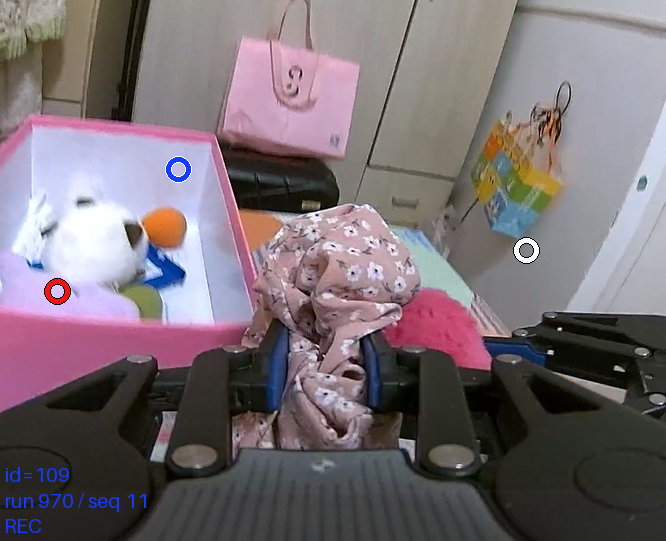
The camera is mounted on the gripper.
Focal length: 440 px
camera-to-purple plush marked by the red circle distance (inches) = 9.6
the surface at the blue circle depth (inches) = 16.7
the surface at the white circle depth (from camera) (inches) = 42.4
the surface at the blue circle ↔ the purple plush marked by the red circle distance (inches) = 8.6
